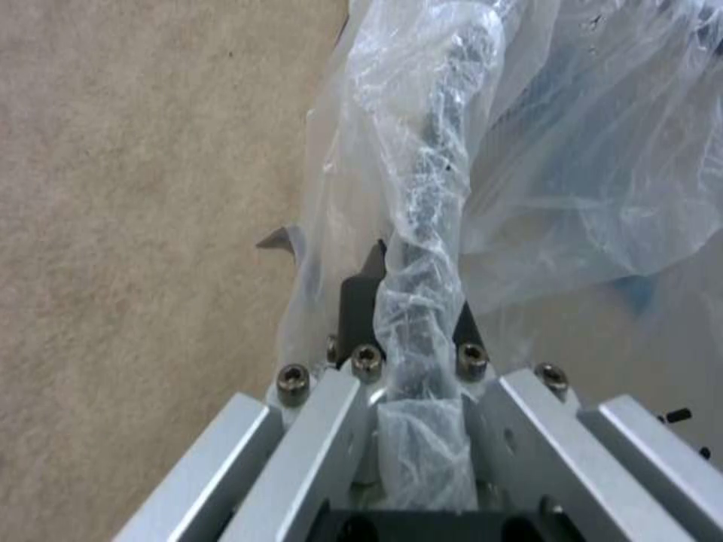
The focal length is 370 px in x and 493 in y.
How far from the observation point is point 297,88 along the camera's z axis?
1.737ft

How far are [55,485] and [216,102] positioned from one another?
0.385 meters

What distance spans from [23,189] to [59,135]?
0.226 ft

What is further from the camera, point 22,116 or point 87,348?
point 22,116

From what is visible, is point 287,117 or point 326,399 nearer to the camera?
point 326,399

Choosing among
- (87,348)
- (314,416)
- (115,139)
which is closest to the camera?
(314,416)

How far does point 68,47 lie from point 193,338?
1.330ft

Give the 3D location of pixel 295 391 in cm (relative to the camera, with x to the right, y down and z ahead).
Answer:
(-1.7, 2.3, 9.3)

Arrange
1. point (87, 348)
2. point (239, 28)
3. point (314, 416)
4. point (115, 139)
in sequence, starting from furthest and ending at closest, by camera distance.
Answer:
point (239, 28), point (115, 139), point (87, 348), point (314, 416)

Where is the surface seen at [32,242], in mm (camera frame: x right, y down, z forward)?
(-387, -27, 421)

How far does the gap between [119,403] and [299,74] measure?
15.61 inches

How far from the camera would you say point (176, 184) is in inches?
18.31

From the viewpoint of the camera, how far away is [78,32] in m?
0.535

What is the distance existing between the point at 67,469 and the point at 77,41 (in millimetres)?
459

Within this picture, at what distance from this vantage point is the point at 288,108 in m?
0.516

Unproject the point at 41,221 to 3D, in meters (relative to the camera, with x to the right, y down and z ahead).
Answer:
(-0.385, -0.046, 0.431)

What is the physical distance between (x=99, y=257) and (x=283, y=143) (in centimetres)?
24.6

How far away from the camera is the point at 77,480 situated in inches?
13.67

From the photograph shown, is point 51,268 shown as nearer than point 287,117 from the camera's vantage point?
Yes

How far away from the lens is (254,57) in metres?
0.543

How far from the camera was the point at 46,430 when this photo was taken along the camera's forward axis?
35.8 centimetres

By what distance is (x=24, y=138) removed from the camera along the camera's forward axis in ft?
1.534

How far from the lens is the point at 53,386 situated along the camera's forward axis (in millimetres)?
372
